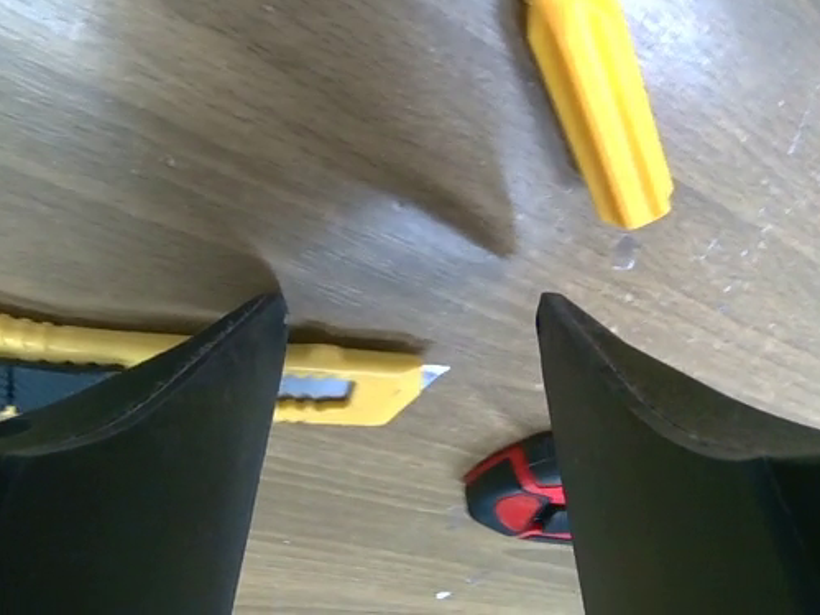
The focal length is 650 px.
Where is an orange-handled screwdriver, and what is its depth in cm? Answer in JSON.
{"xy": [582, 43], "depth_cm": 11.8}
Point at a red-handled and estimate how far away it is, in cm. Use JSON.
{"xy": [516, 499], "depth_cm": 19.3}
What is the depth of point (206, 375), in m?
0.10
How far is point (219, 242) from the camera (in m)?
0.14
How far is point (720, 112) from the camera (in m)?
0.15
